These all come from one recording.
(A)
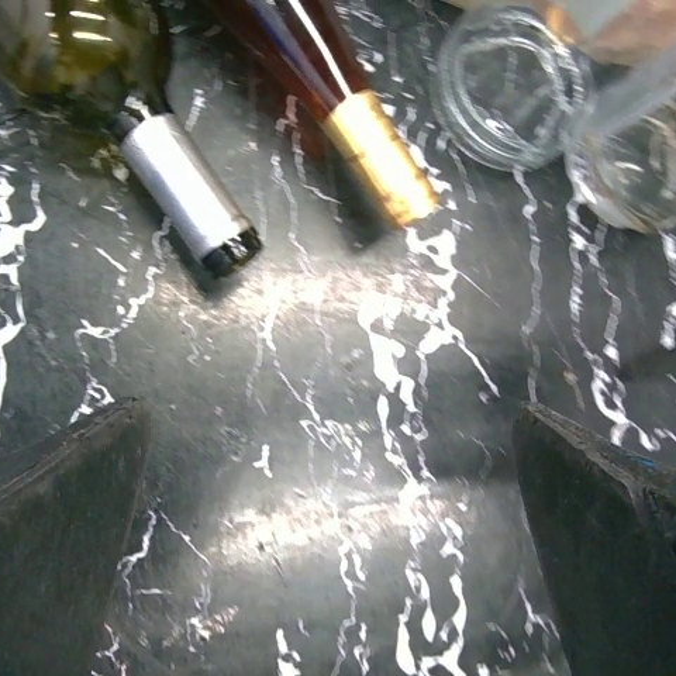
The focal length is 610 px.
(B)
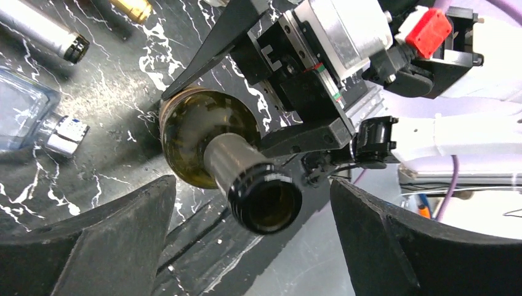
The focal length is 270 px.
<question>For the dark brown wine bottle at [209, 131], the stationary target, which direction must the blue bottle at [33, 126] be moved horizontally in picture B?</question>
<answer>right</answer>
